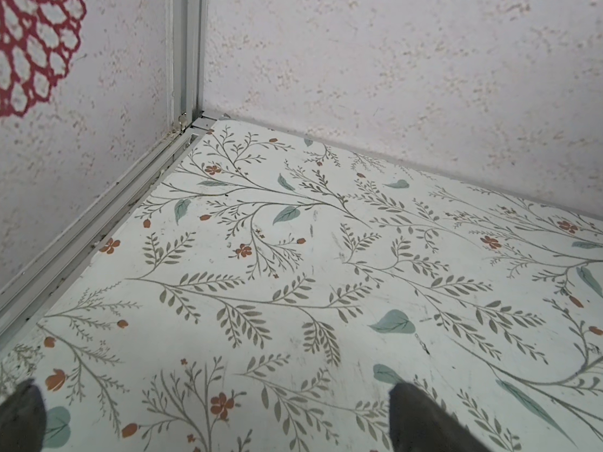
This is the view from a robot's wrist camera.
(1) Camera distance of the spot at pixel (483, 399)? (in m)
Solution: 0.255
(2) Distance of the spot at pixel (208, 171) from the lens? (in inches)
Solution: 14.0
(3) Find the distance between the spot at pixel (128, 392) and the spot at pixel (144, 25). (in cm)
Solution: 33.7
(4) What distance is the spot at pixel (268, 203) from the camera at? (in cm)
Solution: 34.3
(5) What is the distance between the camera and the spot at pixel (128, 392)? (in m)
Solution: 0.198
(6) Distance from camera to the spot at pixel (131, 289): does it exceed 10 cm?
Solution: yes
